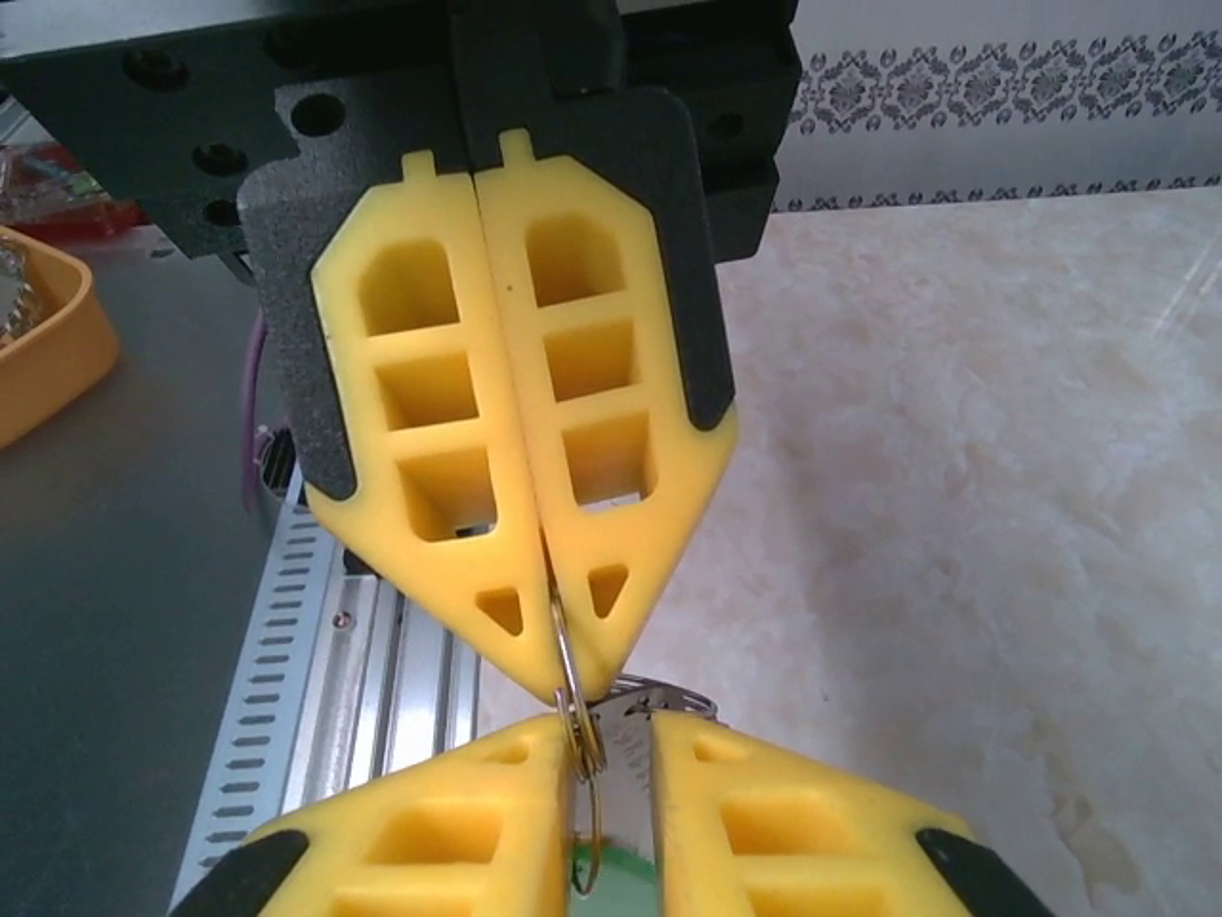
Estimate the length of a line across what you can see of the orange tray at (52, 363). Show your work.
Actual size ≈ 6.6 cm
Edge pixels: (21, 338), (115, 338)
Apparent size = 115 - 21 = 94 px
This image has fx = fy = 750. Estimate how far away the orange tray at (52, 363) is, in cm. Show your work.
Distance from the camera = focal length × actual size / apparent size = 750 × 6.6 / 94 = 52.7 cm
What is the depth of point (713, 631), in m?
0.401
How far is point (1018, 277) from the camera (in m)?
0.587
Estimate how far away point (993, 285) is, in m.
0.581
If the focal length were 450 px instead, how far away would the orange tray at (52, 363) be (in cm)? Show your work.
Distance from the camera = focal length × actual size / apparent size = 450 × 6.6 / 94 = 31.6 cm
